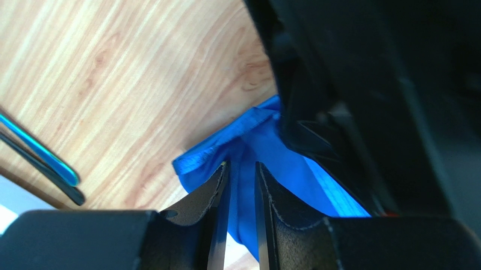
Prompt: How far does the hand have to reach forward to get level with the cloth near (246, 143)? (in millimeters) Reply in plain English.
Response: I'd say 17 mm.

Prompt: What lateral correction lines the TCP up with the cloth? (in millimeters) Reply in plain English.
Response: 2 mm to the right, more or less.

